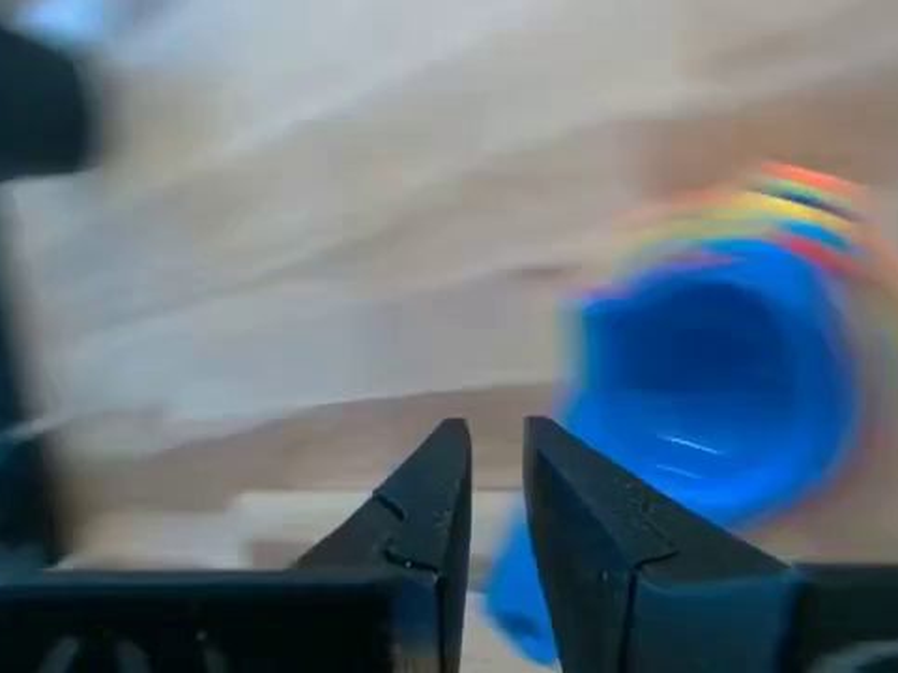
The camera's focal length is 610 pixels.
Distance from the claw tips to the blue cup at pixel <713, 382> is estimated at 6.3 cm.
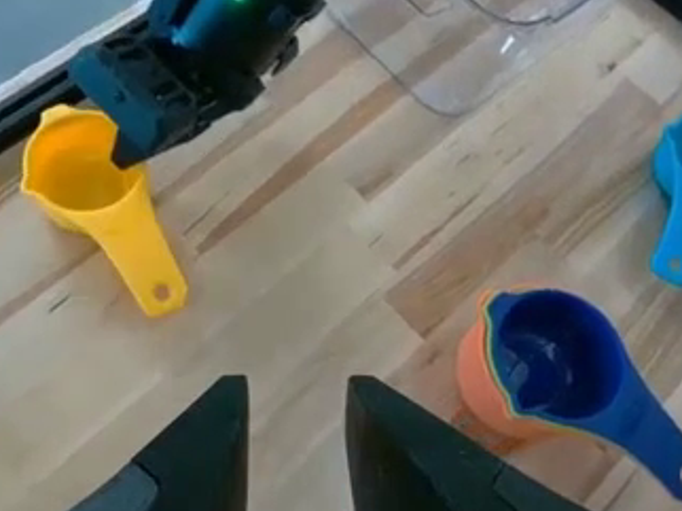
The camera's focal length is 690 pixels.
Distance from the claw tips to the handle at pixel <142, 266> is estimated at 29.7 cm.
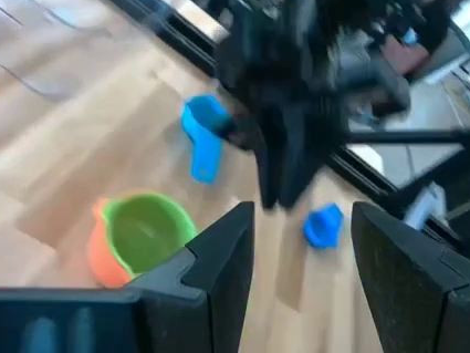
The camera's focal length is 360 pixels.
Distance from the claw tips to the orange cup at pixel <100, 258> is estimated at 24.1 cm.
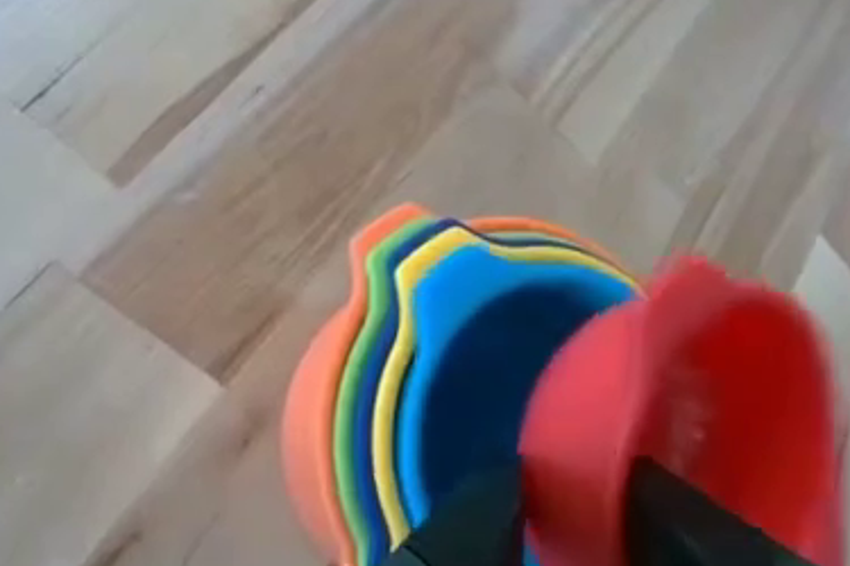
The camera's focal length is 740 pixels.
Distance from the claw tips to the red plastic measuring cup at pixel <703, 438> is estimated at 2.8 cm.
